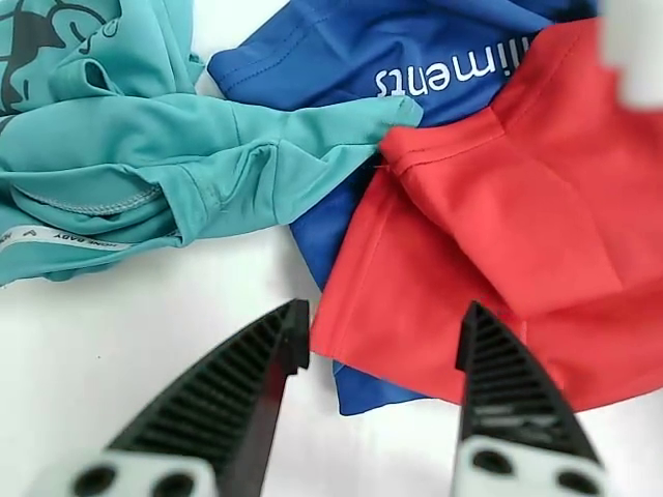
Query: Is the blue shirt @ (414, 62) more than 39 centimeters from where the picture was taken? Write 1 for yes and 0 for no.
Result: 0
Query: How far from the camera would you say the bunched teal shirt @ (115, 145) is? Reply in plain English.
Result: Estimated at 21.7 centimeters.
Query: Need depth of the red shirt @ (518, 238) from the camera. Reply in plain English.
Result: 22.0 centimeters.
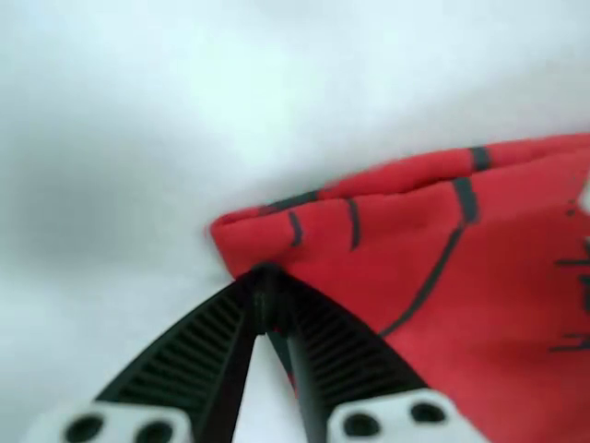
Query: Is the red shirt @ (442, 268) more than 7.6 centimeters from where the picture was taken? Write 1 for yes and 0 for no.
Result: 1
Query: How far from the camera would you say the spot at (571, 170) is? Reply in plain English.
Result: Estimated at 12.6 centimeters.
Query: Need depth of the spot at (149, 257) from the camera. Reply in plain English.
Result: 12.5 centimeters.
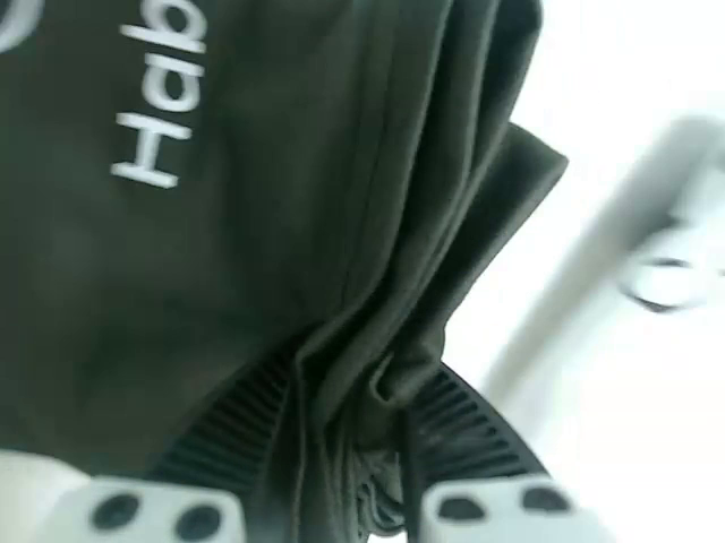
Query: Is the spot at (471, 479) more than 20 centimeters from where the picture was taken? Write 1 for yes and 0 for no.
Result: 0
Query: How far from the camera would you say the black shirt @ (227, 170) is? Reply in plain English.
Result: Estimated at 14.8 centimeters.
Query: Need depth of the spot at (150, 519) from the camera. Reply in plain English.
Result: 7.0 centimeters.
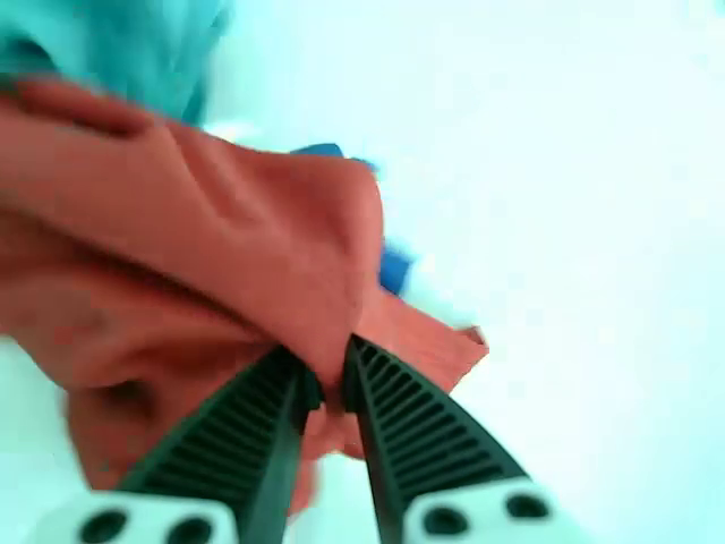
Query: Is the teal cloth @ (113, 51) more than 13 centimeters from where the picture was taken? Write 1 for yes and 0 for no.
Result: 1
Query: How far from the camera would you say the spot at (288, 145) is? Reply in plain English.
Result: Estimated at 24.4 centimeters.
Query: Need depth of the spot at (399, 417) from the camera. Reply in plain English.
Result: 9.9 centimeters.
